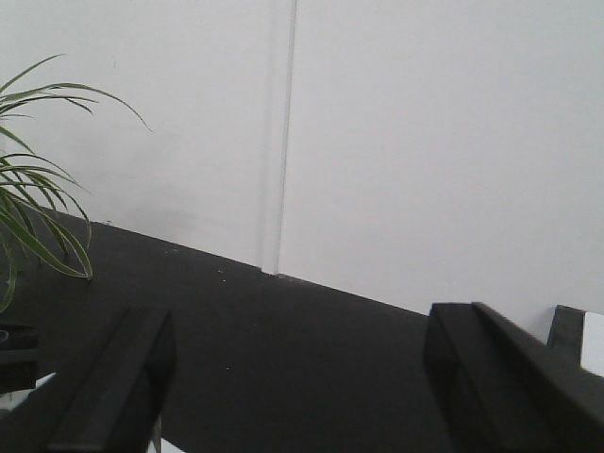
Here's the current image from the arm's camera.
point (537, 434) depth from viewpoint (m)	0.073
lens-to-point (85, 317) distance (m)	0.619
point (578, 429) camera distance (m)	0.067
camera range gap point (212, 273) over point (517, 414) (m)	0.716
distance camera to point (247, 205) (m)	0.818
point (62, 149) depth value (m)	1.011
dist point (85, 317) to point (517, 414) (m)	0.638
